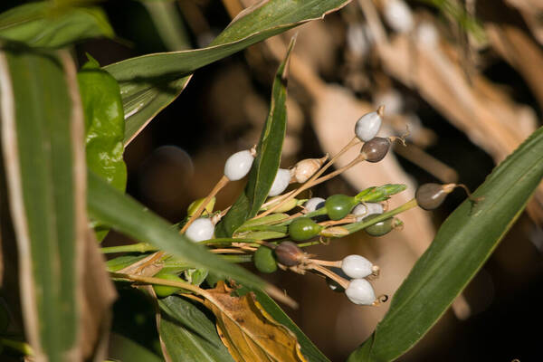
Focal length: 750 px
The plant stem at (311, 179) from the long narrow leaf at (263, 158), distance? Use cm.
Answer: 1.6 centimetres
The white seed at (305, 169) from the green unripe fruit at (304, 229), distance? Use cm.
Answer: 2.7 centimetres
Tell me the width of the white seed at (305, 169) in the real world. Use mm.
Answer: 6 millimetres
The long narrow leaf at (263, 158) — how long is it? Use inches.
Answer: 2.4 inches
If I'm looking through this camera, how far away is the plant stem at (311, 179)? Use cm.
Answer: 22.4 centimetres
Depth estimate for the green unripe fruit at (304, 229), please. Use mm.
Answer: 205 millimetres
